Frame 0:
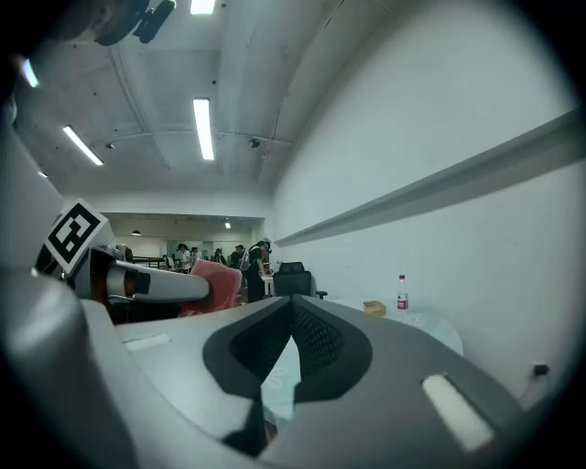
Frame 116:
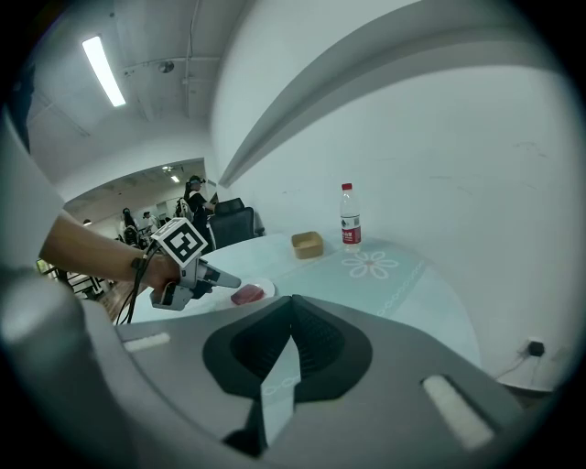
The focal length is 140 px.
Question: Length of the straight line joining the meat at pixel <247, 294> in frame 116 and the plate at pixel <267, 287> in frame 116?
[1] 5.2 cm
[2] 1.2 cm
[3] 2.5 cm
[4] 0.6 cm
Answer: 1

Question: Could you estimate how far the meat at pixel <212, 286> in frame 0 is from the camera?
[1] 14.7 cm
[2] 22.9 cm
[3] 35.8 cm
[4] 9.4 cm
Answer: 1

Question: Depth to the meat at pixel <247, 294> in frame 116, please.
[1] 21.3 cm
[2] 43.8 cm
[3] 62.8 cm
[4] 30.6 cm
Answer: 4

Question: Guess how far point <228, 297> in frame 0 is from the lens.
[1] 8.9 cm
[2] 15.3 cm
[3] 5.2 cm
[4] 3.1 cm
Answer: 2

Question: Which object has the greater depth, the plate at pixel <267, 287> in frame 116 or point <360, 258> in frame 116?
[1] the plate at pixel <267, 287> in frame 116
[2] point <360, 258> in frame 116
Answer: 2

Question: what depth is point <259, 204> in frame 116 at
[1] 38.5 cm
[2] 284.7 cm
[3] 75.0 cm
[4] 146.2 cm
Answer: 4

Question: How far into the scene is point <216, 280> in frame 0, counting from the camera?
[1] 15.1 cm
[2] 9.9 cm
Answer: 1

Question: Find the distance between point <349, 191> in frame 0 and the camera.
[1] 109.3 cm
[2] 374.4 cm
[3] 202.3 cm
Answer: 1

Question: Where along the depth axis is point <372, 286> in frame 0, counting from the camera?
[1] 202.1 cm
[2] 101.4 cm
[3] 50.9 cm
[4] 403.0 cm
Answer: 2

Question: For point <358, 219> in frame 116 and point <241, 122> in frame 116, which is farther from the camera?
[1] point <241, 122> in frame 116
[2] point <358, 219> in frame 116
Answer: 1

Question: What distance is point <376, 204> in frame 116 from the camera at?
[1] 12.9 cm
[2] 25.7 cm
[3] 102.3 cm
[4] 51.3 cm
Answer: 4

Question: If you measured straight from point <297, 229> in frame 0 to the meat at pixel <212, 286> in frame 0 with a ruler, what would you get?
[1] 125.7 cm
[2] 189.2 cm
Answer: 2

